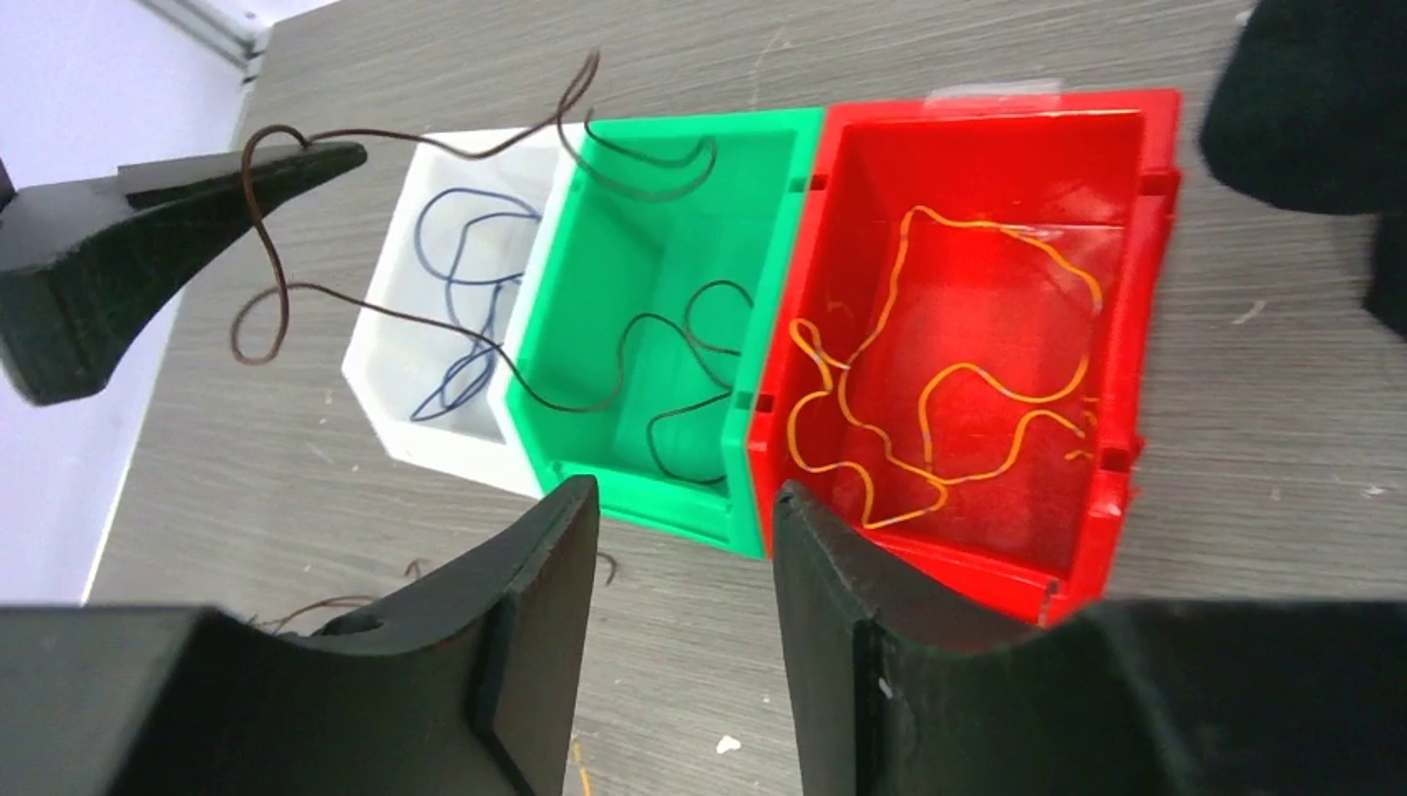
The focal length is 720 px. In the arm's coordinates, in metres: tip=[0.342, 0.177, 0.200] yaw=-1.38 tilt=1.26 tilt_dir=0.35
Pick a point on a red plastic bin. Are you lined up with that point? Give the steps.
Red plastic bin: pixel (1047, 165)
Going straight down, the gripper lands at: (887, 580)
Gap right in the picture: about 0.088 m
Gap up in the picture: about 0.142 m
Picture right, in the arm's axes = (cos(yaw), sin(yaw)) = (cos(-1.38), sin(-1.38)) = (0.190, -0.982)
Picture up, in the arm's axes = (-sin(yaw), cos(yaw)) = (0.982, 0.190)
Move = gap right * picture right + gap up * picture up = 0.088 * (0.190, -0.982) + 0.142 * (0.982, 0.190) = (0.156, -0.059) m
Target = tip + move = (0.342, 0.177) + (0.156, -0.059) = (0.498, 0.118) m
Length of the move = sqrt(0.156^2 + (-0.059)^2) = 0.167 m
Lined up (within 0.02 m)? 0.167 >= 0.02, so no
